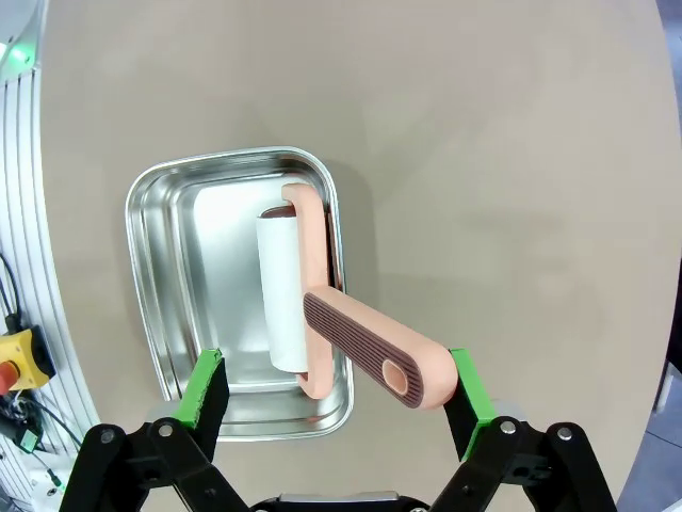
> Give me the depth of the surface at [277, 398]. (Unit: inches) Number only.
10.8
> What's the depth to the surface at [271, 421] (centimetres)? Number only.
25.0
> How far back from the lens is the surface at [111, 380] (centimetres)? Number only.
28.8
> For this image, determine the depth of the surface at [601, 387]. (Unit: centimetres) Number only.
30.9
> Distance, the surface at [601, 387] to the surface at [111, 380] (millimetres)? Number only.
462
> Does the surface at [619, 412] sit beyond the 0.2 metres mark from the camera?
Yes
